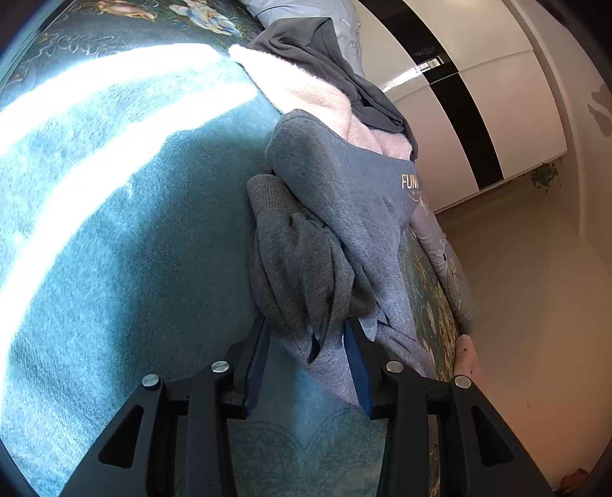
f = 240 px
### Estimate the distance that separates the teal blanket seen at (134, 249) and the surface at (503, 275). (Unit: centimetres) Round it. Answer in a sentence.
They're about 296 cm apart.

### Relative to the camera, is the grey sweatshirt seen at (344, 214) nearer than the teal blanket seen at (134, 249)? Yes or no?
No.

### hey which is further back, the pale pink fleece seen at (318, 96) or the white-and-black wardrobe seen at (478, 107)
Answer in a sentence.
The white-and-black wardrobe is further away.

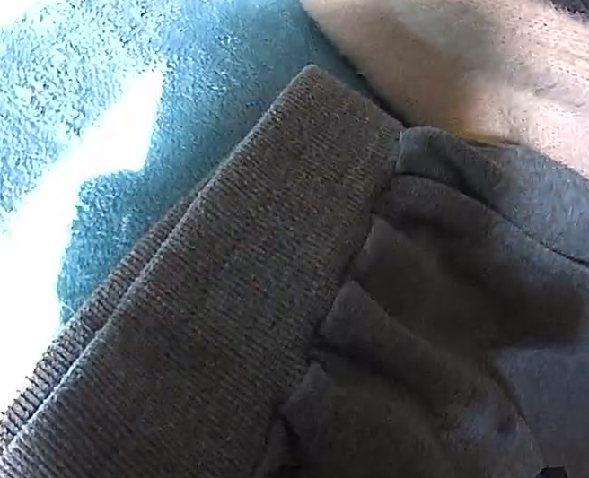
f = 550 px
### Estimate the distance that separates the surface at (72, 67) and the fluffy cream sweater seen at (510, 56). (Unit: centimetres) Round it. Answer in a sentence.
They're about 14 cm apart.

### Relative to the camera, is the fluffy cream sweater seen at (510, 56) nearer than the grey sweatpants seen at (420, 406)? Yes or no?
No.

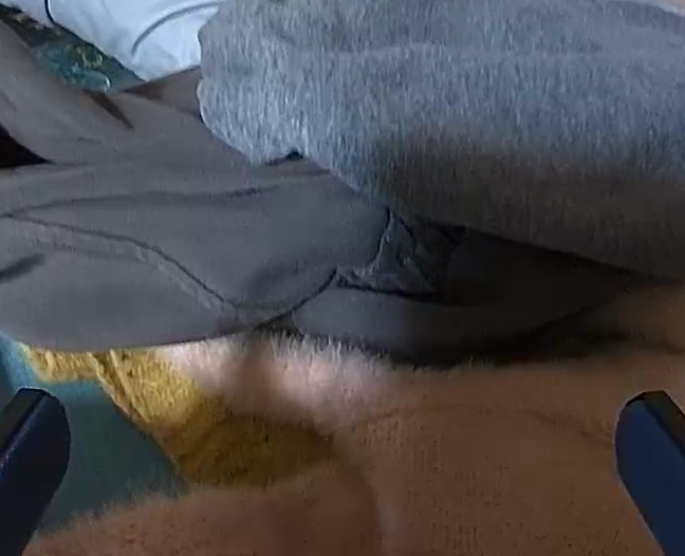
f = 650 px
### Estimate the distance that separates the fleecy blue-grey sweater seen at (554, 140) and the smooth dark grey hoodie seen at (68, 224). (Unit: centimetres) Round it. Answer in a sentence.
They're about 13 cm apart.

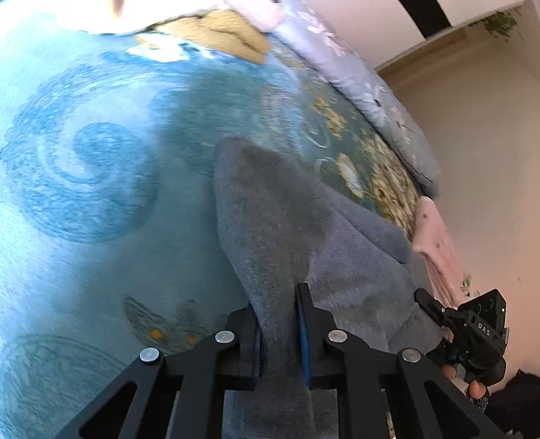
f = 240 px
### Estimate the distance that separates the surface at (204, 85) and the patterned bed cover seen at (72, 193). (Unit: centimetres) Round it. Answer in a sentence.
They're about 19 cm apart.

